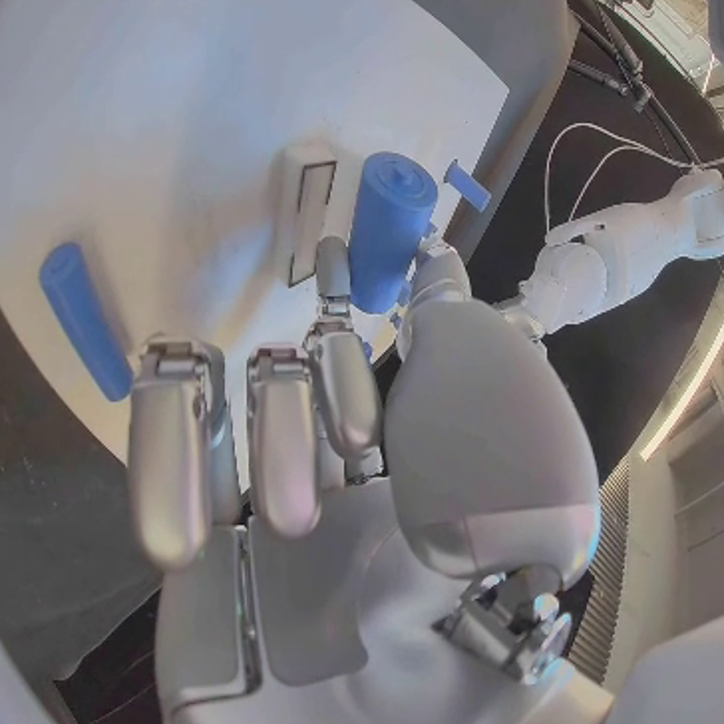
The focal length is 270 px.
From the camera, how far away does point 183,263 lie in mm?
89

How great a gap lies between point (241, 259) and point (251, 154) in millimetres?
40

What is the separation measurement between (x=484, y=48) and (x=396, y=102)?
0.107 meters

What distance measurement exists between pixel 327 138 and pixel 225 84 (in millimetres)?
53

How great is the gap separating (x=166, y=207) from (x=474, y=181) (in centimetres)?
21.9

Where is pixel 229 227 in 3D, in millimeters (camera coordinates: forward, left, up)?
(96, 54, 42)

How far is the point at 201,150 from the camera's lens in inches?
2.70

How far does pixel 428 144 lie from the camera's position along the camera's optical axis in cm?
16.3

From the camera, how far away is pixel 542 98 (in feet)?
1.047

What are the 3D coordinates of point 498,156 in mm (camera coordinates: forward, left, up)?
(321, -203, 245)

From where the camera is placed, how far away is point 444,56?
115 millimetres

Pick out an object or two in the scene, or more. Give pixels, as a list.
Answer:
- blue peg (388, 227)

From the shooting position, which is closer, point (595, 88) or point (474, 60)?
point (474, 60)

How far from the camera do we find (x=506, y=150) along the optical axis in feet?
1.086

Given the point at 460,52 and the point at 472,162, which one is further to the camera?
the point at 472,162

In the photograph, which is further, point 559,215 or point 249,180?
point 559,215

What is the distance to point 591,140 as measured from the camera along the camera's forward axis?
384mm

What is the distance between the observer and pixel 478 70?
0.481 ft
